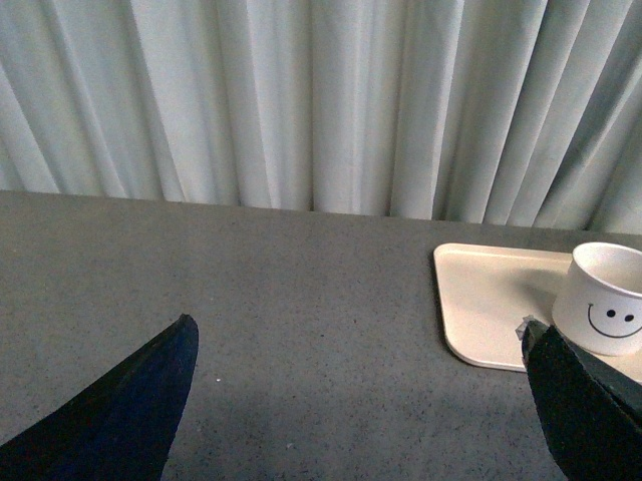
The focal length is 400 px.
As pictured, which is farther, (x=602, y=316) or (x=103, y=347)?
(x=103, y=347)

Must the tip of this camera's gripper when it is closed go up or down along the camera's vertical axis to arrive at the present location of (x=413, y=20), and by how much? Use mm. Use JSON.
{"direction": "up", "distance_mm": 313}

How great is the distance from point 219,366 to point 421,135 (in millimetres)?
419

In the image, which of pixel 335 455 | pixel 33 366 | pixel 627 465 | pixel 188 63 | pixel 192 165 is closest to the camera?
pixel 627 465

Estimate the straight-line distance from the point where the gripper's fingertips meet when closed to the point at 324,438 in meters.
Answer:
0.263

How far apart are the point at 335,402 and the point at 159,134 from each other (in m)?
0.494

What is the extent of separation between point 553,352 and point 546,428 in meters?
0.019

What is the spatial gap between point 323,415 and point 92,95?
0.588 metres

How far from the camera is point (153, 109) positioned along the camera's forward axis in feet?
1.975

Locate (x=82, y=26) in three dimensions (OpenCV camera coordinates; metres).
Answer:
(-0.340, -0.314, 0.567)

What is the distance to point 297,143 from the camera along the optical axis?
25.67 inches

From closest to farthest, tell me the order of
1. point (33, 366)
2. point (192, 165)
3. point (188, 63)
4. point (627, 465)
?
point (627, 465), point (33, 366), point (188, 63), point (192, 165)

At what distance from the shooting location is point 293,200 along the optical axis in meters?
0.711

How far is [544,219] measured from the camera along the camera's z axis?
644 mm

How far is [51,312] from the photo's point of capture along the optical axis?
458 mm

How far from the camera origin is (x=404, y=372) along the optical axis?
386 millimetres

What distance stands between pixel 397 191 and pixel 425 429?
15.90 inches

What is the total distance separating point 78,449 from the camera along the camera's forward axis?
6.0 cm

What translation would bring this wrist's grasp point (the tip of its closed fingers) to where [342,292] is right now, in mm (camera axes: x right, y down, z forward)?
(18, 35, 395)

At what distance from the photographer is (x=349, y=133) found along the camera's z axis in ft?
1.971

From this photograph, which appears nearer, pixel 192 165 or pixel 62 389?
pixel 62 389

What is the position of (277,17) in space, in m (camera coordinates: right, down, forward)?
(-0.059, -0.314, 0.544)

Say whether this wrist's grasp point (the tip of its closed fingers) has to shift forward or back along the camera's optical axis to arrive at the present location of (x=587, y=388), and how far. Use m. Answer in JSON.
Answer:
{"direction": "back", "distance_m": 0.025}

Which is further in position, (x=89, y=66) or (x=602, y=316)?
(x=89, y=66)

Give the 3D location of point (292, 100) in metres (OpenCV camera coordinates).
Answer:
(-0.043, -0.224, 0.614)

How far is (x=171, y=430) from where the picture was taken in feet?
0.285

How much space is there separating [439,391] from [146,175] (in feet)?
1.967
